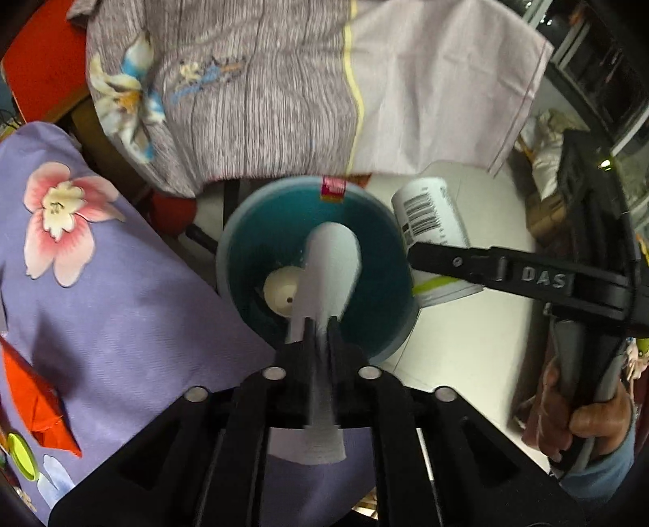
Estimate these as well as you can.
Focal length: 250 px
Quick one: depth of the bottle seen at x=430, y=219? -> 6.0 inches.
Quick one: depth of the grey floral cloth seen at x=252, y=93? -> 10.7 inches.
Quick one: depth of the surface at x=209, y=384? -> 5.3 inches.
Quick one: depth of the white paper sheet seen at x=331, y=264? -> 5.6 inches.
